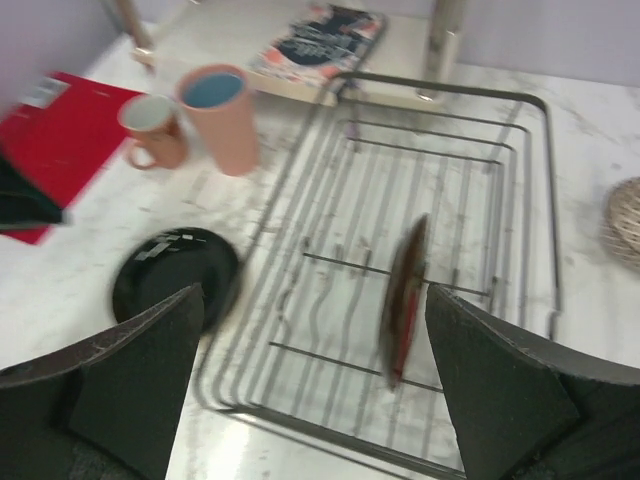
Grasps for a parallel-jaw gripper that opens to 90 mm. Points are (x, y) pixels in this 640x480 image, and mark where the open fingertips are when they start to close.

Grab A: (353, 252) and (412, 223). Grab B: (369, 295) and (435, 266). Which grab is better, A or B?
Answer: B

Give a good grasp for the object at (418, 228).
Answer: [[373, 286], [429, 298]]

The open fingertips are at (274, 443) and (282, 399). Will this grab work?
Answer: Yes

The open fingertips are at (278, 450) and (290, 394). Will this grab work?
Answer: Yes

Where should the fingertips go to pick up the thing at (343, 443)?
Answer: [[283, 443], [294, 403]]

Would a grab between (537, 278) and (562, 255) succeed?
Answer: Yes

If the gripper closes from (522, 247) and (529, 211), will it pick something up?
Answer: No

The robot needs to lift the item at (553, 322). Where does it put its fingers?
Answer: [[543, 302], [570, 300]]

